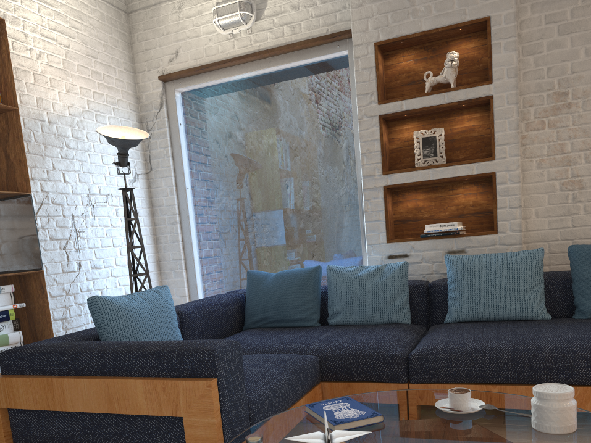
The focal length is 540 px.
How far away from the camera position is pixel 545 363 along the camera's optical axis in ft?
7.41

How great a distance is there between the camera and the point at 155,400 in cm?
176

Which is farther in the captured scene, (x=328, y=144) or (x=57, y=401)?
(x=328, y=144)

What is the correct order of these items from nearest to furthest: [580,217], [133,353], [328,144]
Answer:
[133,353], [580,217], [328,144]

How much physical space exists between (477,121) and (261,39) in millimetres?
1628

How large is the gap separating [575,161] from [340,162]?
150 cm

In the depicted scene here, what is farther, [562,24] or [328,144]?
[328,144]

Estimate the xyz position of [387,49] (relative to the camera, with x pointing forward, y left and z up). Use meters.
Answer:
(3.74, -0.59, 1.09)

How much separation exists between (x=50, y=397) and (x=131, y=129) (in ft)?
7.26

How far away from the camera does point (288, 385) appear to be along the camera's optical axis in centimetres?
224

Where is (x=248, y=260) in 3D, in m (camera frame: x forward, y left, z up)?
(4.27, 0.37, -0.31)

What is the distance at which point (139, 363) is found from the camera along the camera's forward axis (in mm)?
1821

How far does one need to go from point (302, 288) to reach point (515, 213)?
1.36 metres

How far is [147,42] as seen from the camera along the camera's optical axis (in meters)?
4.48

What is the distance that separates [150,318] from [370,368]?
107 cm

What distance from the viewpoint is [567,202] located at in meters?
3.37

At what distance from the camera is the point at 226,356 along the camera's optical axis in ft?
5.80

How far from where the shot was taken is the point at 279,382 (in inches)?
86.5

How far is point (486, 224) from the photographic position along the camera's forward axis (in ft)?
11.6

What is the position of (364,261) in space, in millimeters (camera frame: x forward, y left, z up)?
(3866, -490, -289)

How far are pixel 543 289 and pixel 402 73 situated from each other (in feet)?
5.55

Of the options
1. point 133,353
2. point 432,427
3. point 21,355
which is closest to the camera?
point 432,427

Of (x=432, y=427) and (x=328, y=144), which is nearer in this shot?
(x=432, y=427)
